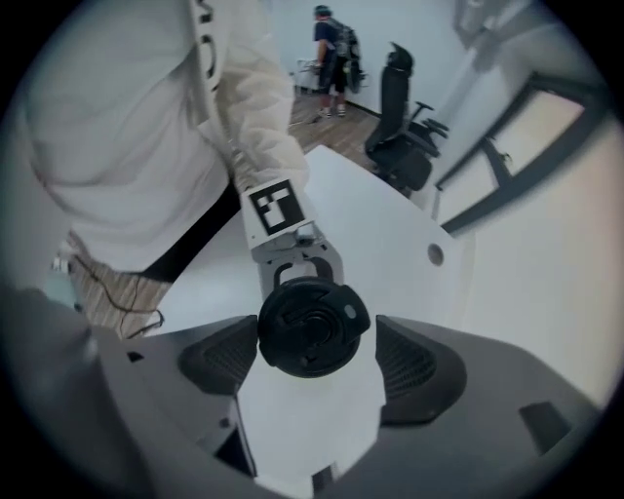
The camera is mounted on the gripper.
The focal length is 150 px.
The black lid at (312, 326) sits 9.8 cm from the camera.
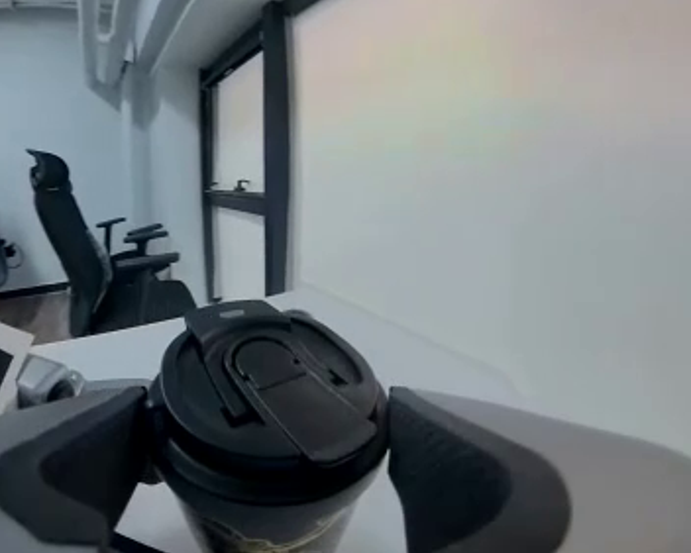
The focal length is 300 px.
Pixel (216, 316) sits 10.7 cm from the camera.
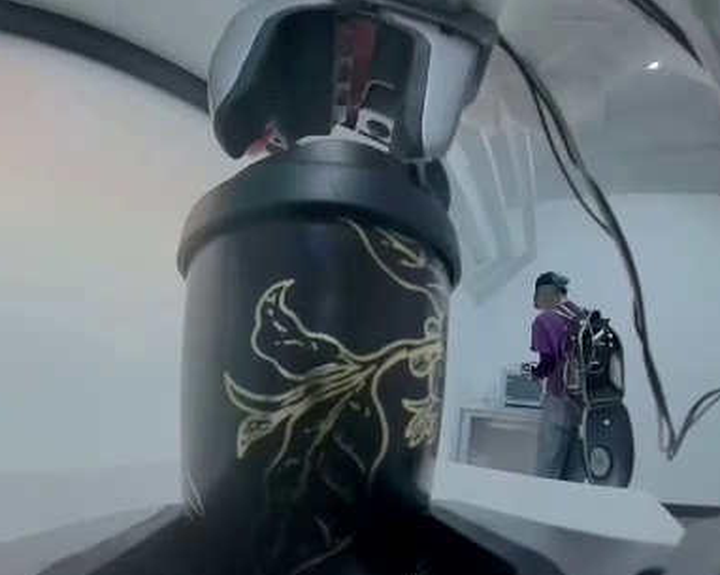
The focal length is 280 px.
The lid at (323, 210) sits 8.4 cm from the camera.
